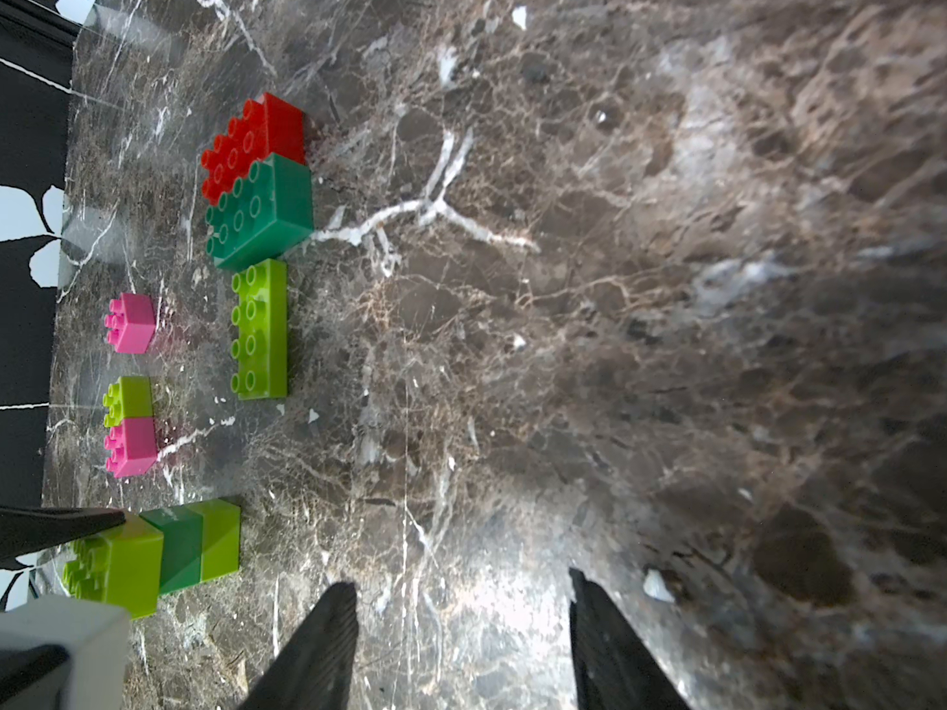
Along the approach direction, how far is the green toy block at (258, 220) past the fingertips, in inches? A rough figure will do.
about 6 inches

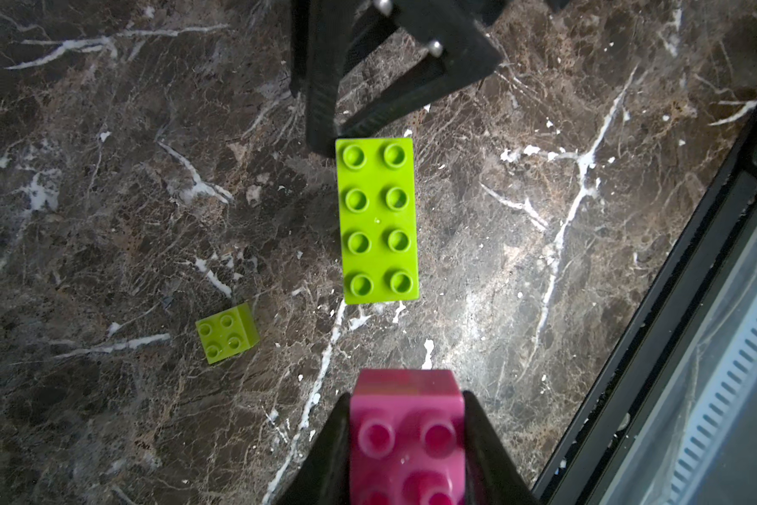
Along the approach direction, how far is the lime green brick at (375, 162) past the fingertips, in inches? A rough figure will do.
about 2 inches

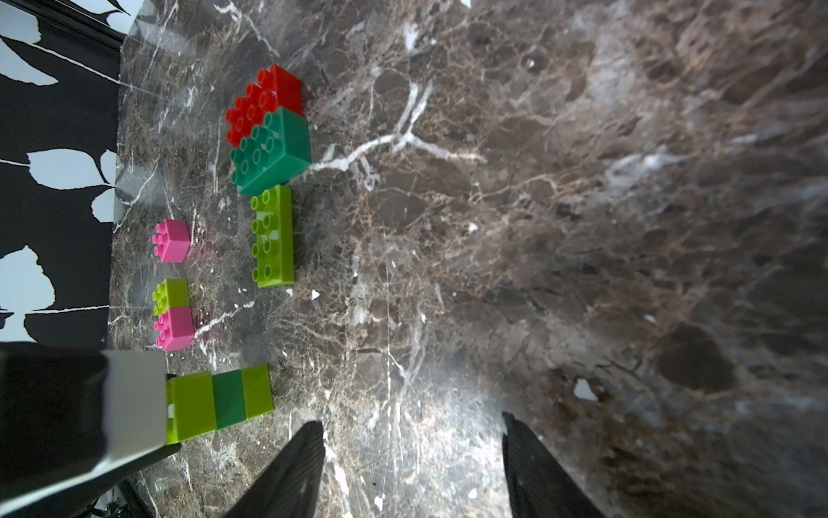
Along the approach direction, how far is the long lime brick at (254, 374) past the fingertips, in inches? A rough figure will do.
about 3 inches

